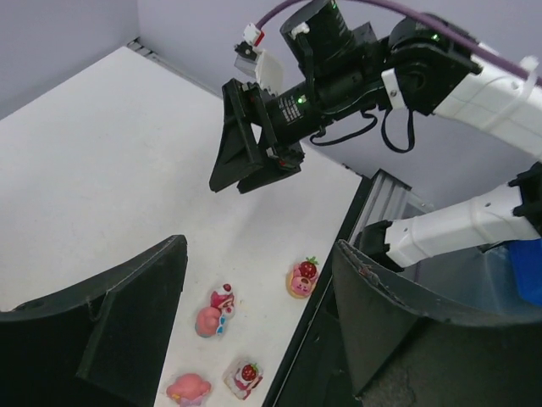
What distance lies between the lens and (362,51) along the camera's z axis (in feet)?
1.007

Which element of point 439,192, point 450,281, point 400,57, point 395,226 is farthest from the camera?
point 439,192

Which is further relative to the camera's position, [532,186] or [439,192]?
[439,192]

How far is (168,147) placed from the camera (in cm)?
72.2

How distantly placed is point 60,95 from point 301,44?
65.7cm

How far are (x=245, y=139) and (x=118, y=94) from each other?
0.556 m

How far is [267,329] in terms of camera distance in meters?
0.565

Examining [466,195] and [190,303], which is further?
[466,195]

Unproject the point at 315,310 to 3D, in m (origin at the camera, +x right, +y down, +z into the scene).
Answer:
(0.084, 0.188, 0.605)

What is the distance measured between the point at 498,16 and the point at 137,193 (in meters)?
0.694

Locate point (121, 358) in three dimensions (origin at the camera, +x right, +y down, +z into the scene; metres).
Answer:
(-0.039, 0.039, 0.086)

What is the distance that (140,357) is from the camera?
0.322 ft

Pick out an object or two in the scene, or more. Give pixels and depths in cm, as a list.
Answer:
- donut toy (302, 278): 59.5 cm

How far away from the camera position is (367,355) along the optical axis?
3.77 inches

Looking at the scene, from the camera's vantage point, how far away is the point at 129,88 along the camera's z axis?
2.595 ft

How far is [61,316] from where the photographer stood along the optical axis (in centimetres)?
6.2

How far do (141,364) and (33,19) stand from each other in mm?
788

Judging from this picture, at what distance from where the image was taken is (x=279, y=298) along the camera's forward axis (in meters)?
0.601
